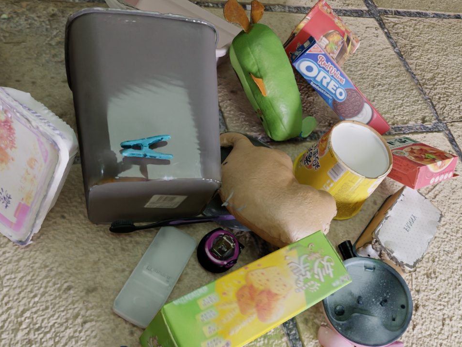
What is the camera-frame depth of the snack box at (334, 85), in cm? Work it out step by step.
Edge pixels: (301, 45), (382, 134)
Physical size parallel to the image plane ≈ 21.1 cm
Apparent size = √((382 − 301)² + (134 − 45)²) = 120 px
Focal length ≈ 440 px
Depth = focal length × physical size ÷ apparent size = 440 × 21.1 ÷ 120 = 77.4 cm
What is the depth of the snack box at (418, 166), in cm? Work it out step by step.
Edge pixels: (390, 149), (458, 175)
Physical size parallel to the image plane ≈ 12.7 cm
Apparent size = √((458 − 390)² + (175 − 149)²) = 73 px
Depth = focal length × physical size ÷ apparent size = 440 × 12.7 ÷ 73 = 76.5 cm
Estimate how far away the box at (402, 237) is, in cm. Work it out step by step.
Edge pixels: (416, 190), (371, 257)
Physical size parallel to the image plane ≈ 12.9 cm
Apparent size = √((416 − 371)² + (257 − 190)²) = 81 px
Depth = focal length × physical size ÷ apparent size = 440 × 12.9 ÷ 81 = 70.1 cm
